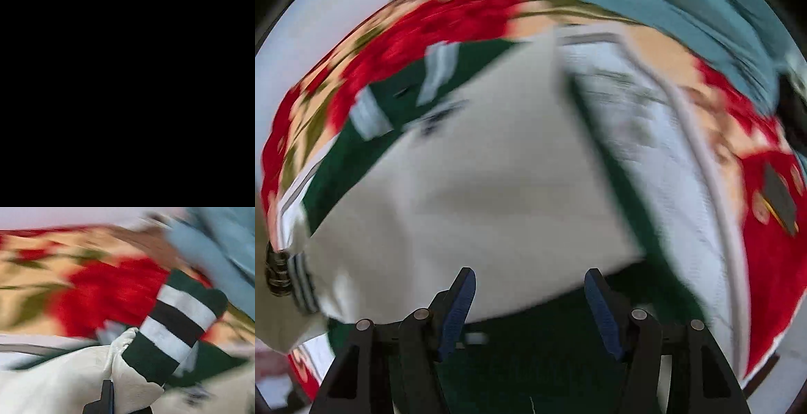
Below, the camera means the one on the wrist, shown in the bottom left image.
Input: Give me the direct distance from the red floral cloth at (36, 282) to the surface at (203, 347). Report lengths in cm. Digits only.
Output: 44.6
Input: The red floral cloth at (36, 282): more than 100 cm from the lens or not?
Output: No.
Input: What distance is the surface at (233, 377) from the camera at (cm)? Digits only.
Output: 34.7
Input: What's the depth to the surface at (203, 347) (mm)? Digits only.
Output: 379
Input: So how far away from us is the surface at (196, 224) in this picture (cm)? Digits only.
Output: 63.4
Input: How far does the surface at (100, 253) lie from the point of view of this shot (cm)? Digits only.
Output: 64.6
